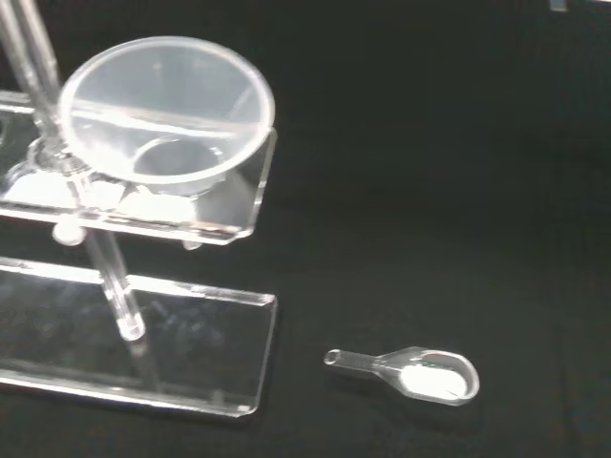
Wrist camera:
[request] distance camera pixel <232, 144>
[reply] That's 26.7 cm.
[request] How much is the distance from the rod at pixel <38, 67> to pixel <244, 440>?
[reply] roughly 25.8 cm
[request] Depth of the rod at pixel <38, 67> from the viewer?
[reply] Roughly 25.2 cm.
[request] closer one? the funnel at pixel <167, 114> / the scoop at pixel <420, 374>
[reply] Pretty sure it's the funnel.
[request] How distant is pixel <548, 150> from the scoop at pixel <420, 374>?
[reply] Roughly 29.8 cm in a straight line.
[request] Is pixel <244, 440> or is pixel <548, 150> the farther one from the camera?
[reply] I think pixel <548, 150>.
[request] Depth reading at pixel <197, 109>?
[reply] 28.8 cm.
